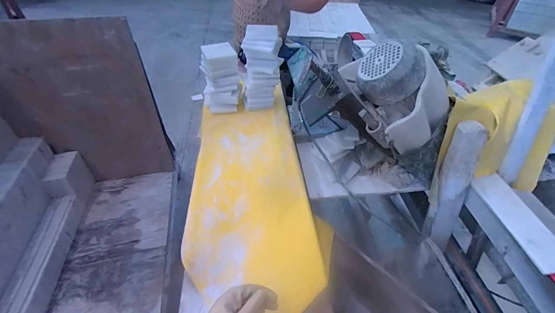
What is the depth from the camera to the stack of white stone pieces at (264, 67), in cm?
90.0
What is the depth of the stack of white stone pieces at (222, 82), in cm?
92.9
